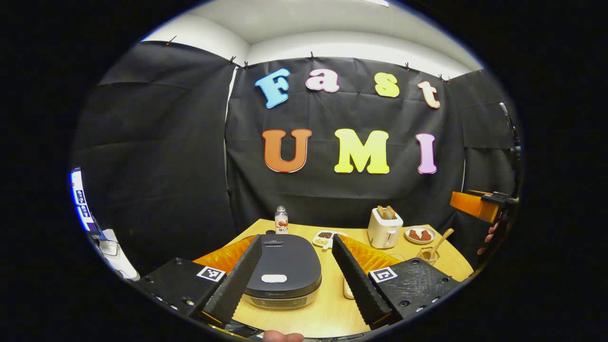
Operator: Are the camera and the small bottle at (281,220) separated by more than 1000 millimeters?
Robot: no
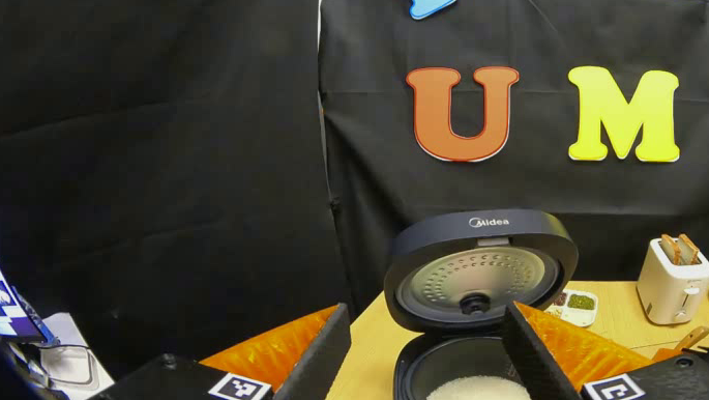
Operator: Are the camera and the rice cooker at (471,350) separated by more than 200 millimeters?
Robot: yes
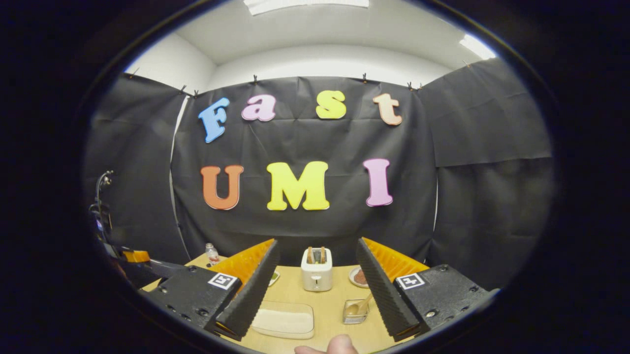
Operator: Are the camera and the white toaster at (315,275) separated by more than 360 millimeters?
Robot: yes
